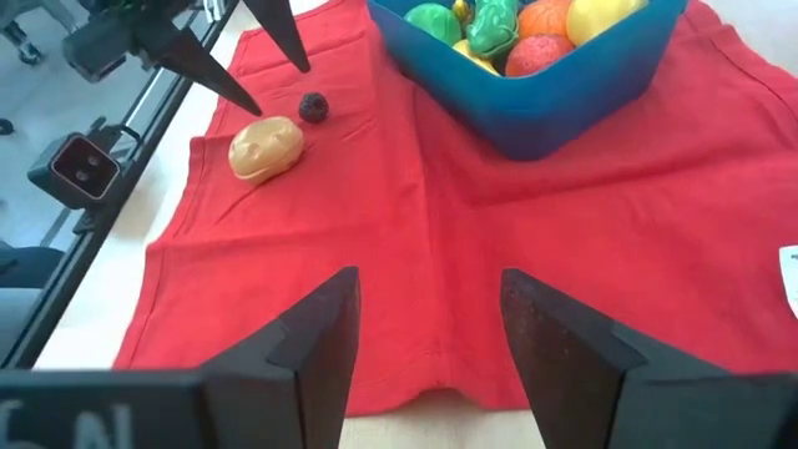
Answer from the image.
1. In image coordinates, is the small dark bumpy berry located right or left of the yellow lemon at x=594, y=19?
left
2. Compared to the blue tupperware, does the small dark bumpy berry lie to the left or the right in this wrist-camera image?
left
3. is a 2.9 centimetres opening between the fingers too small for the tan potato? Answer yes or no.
yes
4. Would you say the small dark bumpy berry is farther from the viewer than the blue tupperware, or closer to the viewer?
farther
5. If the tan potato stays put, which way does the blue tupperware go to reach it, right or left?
left
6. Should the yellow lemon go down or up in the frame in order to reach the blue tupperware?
down
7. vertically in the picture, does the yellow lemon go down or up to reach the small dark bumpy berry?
down
